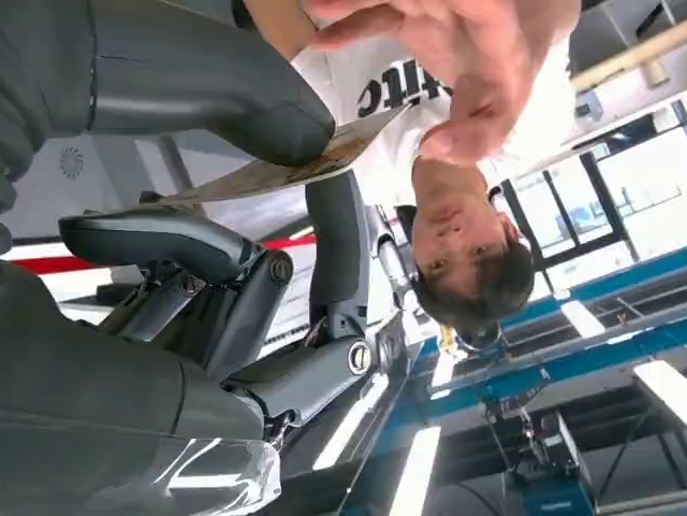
The camera sees the spot at column 611, row 29 at a depth of 2.27 meters.
The camera sees the spot at column 660, row 80 at a depth of 2.39 meters.
The camera sees the spot at column 455, row 464 at a depth of 3.27 meters.
The camera sees the spot at column 108, row 200 at a depth of 1.34 meters.
The camera sees the spot at column 581, row 431 at a depth of 3.12 meters.
The camera sees the spot at column 600, row 449 at a depth of 3.11 meters.
The Euclidean distance from the spot at column 108, row 200 to the spot at column 600, row 449 measures 3.32 meters.
The camera is separated from the spot at column 549, row 433 by 1.99 meters.
